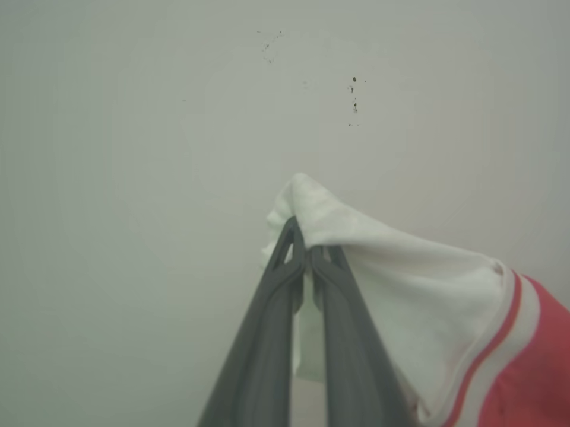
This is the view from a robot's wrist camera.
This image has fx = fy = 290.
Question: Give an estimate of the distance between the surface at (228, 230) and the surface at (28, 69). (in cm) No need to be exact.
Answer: About 27 centimetres apart.

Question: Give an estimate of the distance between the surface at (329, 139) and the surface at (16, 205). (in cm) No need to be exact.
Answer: About 32 centimetres apart.

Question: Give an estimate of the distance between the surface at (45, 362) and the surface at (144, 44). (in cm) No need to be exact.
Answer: About 34 centimetres apart.

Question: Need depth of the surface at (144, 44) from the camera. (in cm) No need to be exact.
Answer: Roughly 29 centimetres.

